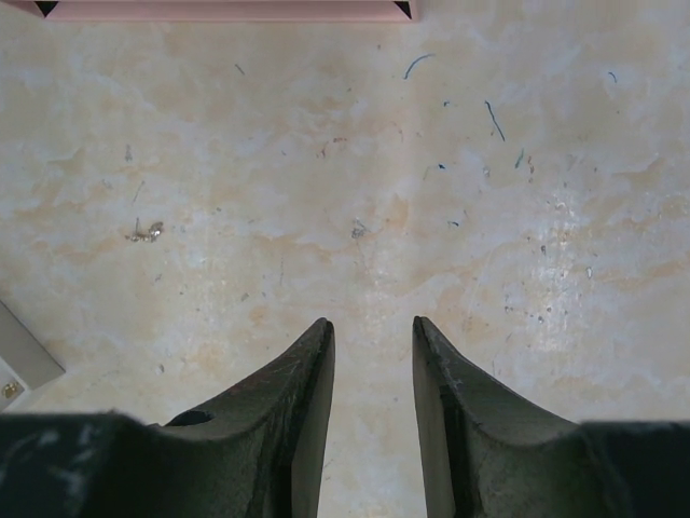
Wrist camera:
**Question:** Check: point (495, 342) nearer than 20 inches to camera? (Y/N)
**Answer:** Y

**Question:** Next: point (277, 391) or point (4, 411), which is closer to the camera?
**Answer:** Point (277, 391)

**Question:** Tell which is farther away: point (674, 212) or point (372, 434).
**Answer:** Point (372, 434)

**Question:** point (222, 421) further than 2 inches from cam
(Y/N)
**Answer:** Y

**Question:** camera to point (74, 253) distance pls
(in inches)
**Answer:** 12.9 inches

